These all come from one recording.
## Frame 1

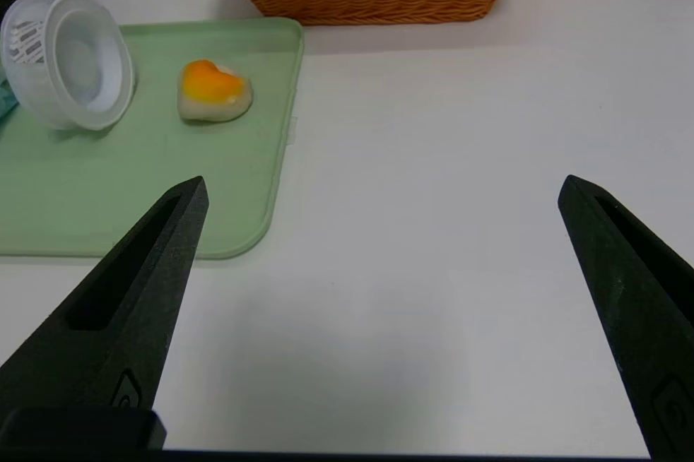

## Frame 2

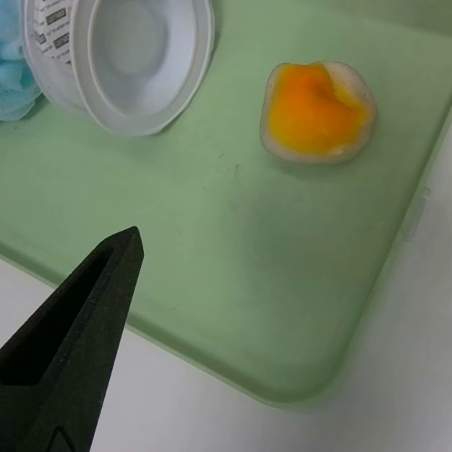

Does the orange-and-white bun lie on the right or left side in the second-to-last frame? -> Left.
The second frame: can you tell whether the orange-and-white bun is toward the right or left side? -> Right.
